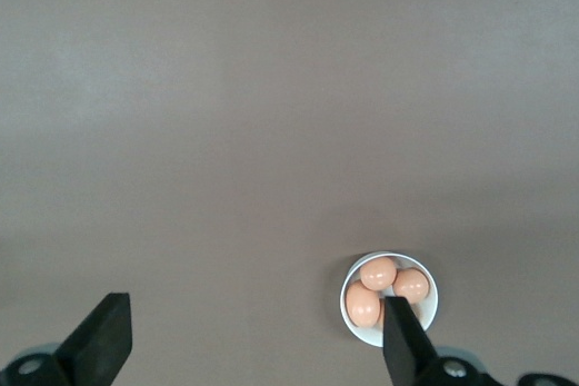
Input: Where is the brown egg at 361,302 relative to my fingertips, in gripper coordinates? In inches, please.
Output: right 4.0 inches, then down 6.6 inches, then forward 13.4 inches
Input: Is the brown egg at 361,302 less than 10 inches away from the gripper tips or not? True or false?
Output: false
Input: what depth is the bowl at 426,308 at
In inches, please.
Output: 20.8 inches
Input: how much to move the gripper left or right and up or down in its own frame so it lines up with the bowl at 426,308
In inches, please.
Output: right 7.2 inches, then down 7.0 inches
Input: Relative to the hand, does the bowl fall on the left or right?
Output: right
